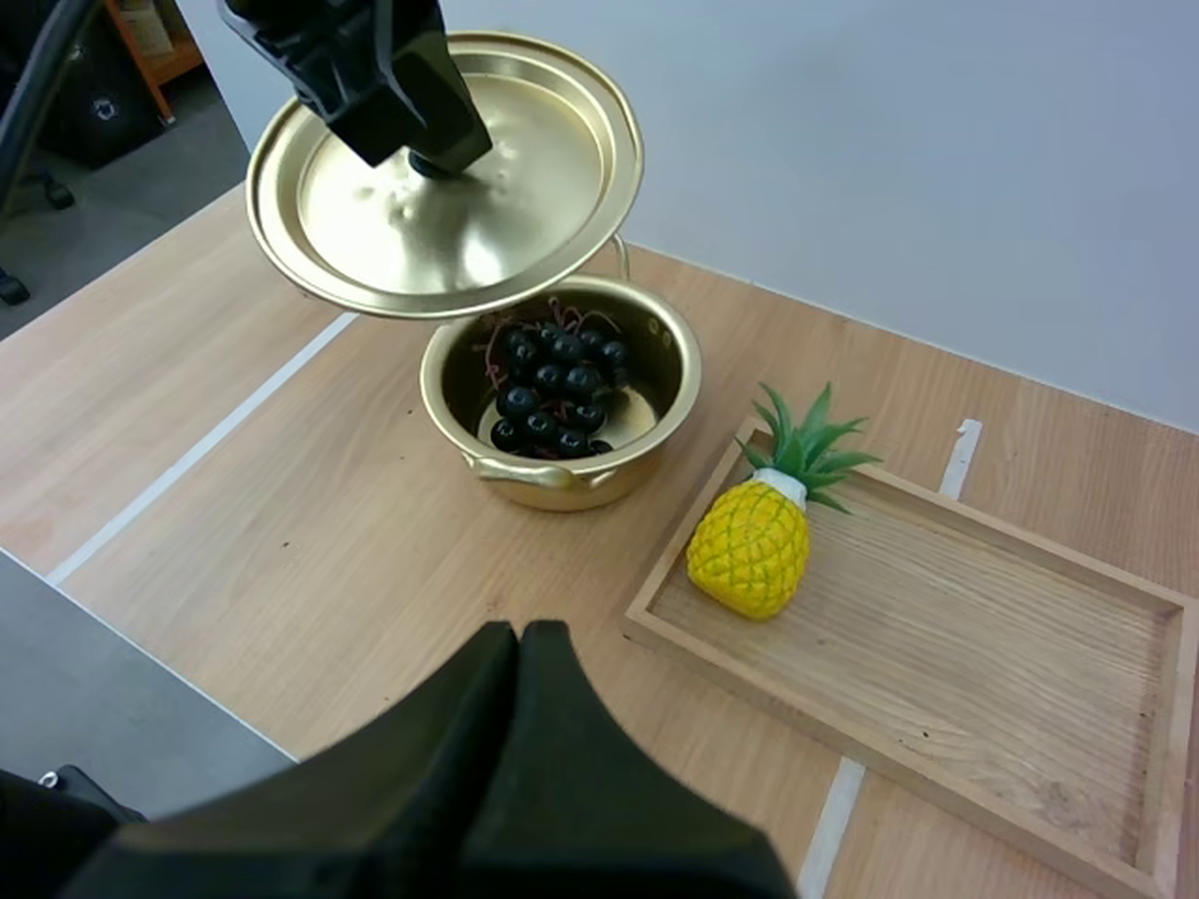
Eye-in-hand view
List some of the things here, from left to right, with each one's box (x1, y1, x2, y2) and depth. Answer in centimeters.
- gold metal pot: [422, 275, 701, 511]; 45.4 cm
- wooden tray: [626, 446, 1199, 899]; 36.9 cm
- yellow toy pineapple: [688, 384, 879, 620]; 36.0 cm

